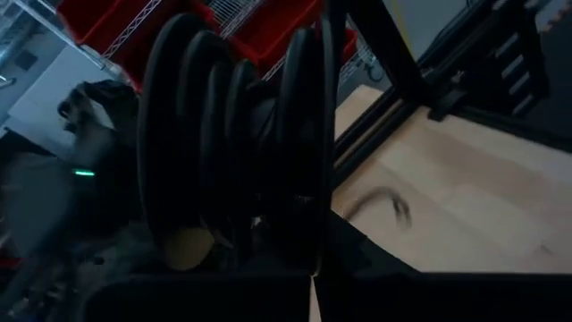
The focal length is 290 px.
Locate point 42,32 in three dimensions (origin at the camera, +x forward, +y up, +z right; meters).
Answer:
(3.624, 1.653, -3.106)

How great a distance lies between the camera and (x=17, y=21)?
3554mm

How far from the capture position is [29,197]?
181 mm

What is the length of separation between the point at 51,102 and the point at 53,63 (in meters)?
0.49

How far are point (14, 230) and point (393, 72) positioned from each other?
0.45m

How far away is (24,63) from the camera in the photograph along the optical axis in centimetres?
367.7

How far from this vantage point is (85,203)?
0.634 feet

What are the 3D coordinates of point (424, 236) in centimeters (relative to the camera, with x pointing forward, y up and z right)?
(33.1, -8.4, 15.7)

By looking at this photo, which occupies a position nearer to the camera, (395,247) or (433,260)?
(433,260)

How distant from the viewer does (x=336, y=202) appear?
18.00 inches

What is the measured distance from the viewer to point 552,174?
28.3 cm

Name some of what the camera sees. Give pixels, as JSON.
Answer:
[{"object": "coiled cord", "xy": [241, 142]}]

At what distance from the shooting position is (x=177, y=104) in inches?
3.55

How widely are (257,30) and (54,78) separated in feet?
11.68

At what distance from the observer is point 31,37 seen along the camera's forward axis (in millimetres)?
3613

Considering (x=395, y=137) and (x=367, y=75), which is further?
(x=367, y=75)

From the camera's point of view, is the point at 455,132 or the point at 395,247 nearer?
the point at 395,247

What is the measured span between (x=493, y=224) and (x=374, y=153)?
0.665ft
